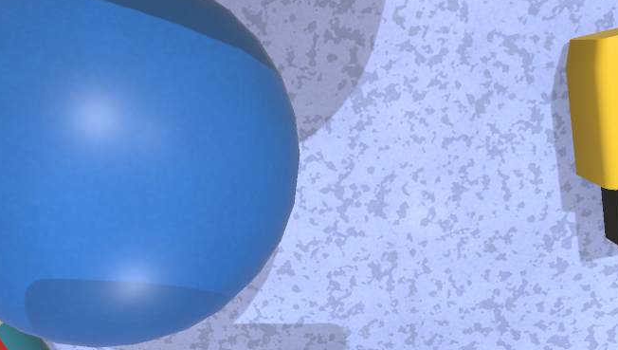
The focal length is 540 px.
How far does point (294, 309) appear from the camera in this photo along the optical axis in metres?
0.14

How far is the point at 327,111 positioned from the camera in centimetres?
12.9

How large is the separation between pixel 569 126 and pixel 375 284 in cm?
6.0

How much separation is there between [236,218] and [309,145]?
2.22 inches

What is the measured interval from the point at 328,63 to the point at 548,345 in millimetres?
94

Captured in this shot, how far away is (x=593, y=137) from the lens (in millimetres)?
119

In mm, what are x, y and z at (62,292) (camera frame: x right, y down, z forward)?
(-33, 16, 71)

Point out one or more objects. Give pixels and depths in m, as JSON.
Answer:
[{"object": "ball", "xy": [97, 154], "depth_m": 0.066}]

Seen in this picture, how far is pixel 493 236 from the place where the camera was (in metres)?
0.14

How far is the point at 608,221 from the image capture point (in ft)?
0.41

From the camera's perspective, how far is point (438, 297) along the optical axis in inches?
5.54

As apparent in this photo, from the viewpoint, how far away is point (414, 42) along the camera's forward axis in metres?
0.13

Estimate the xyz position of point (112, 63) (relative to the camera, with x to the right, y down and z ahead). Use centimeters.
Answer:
(-2.5, -1.4, 6.8)

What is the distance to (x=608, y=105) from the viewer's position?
11.3cm

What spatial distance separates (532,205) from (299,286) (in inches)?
2.43
